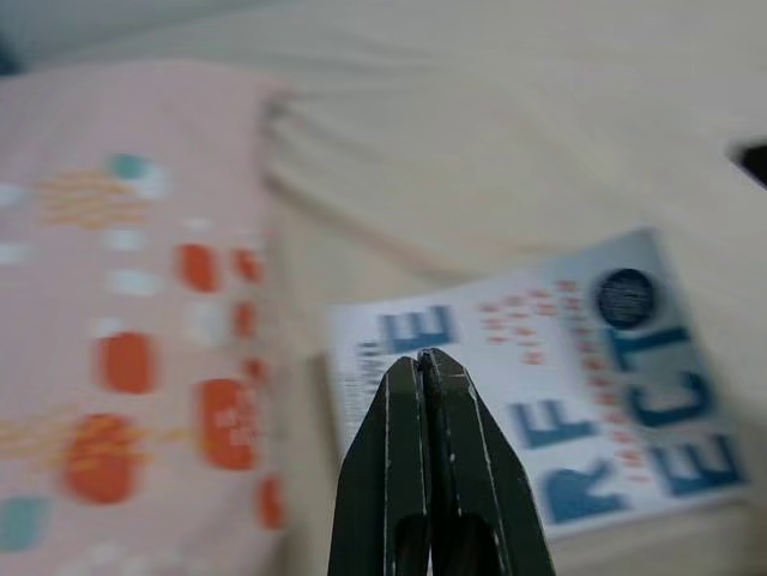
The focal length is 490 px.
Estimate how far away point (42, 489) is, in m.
0.18
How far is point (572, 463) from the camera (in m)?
0.26
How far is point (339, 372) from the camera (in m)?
0.28
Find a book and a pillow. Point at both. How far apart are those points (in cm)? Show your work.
Book: at (581, 357), depth: about 27.8 cm
Pillow: at (139, 468), depth: about 19.7 cm
Gap in the image plane: about 21.3 cm
Depth gap = 27.8 - 19.7 = 8.1 cm
Distance = sqrt(gap in the image plane^2 + depth gap^2) = sqrt(21.3^2 + 8.1^2) = 22.8 cm
